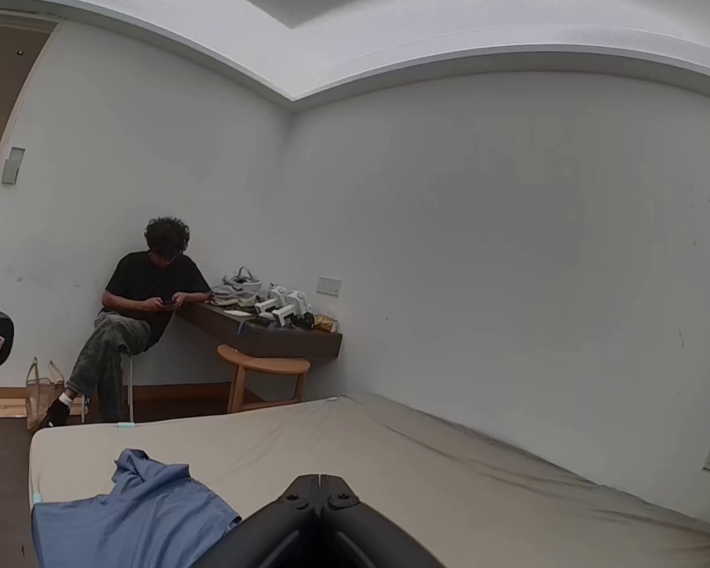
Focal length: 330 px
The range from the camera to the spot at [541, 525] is 63.6cm.
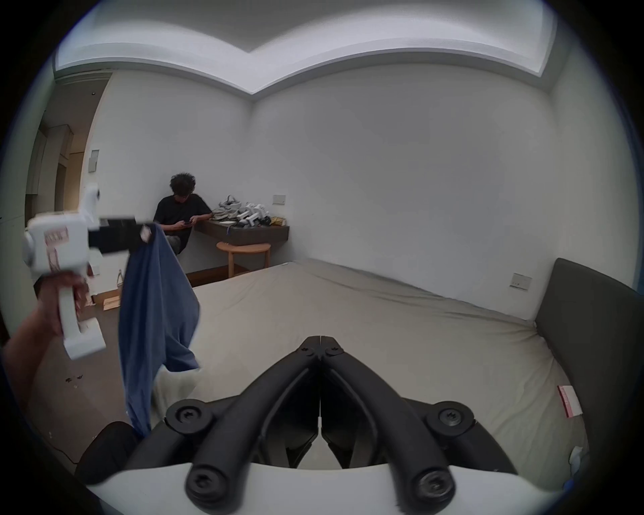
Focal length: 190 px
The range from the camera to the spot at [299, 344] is 63.1cm.
